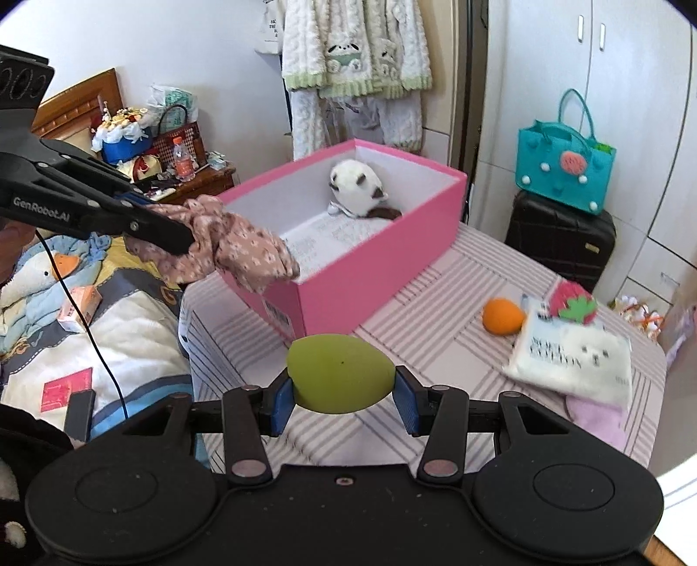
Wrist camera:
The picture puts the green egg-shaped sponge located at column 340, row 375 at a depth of 13 centimetres.
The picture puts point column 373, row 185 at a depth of 45 centimetres.
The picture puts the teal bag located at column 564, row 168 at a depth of 69 centimetres.
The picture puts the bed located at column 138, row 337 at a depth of 65 centimetres.
